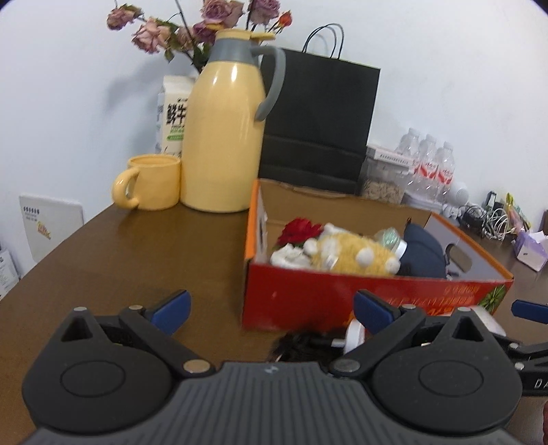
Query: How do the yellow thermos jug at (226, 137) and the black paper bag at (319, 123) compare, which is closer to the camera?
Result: The yellow thermos jug
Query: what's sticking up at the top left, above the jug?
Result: dried-looking pink flowers
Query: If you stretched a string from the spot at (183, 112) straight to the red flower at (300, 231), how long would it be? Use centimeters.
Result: About 31.8 cm
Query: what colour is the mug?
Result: yellow
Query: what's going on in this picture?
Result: a robot gripper's dark fingers reach towards a brown table holding an open bin of assorted items, with a jug, a mug, a bag and some bottles around it.
